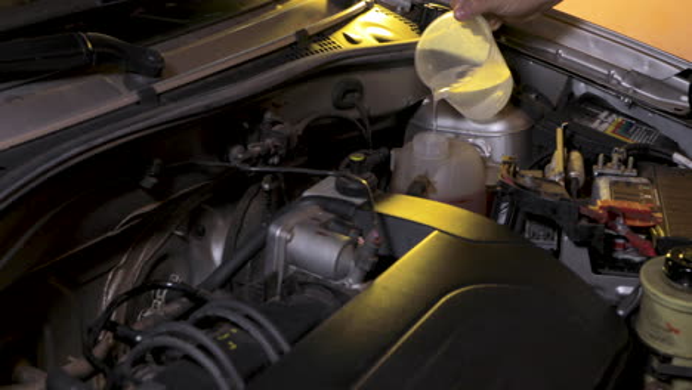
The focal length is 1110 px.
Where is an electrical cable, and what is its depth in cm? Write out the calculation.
Position in the image: (116, 305)
Edge pixels: (82, 346), (185, 284)
Size in pixels = sqrt((185 - 82)^2 + (346 - 284)^2) = 120 px
Real size ≈ 12.1 cm
Depth = focal length * real size / size in pixels = 1110 * 12.1 / 120 = 111.9 cm
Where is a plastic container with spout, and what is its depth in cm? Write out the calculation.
Position in the image: (465, 67)
Edge pixels: (432, 22), (497, 111)
Size in pixels = sqrt((497 - 432)^2 + (111 - 22)^2) = 110 px
Real size ≈ 15.1 cm
Depth = focal length * real size / size in pixels = 1110 * 15.1 / 110 = 152.4 cm
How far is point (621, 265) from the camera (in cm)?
133.9
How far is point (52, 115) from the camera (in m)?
1.138
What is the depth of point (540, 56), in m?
1.589
